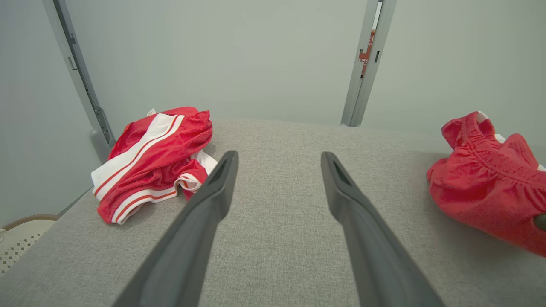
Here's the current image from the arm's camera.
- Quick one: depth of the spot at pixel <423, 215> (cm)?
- 24.7 centimetres
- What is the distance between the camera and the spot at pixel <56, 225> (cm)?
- 23.8 centimetres
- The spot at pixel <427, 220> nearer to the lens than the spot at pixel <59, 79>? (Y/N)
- Y
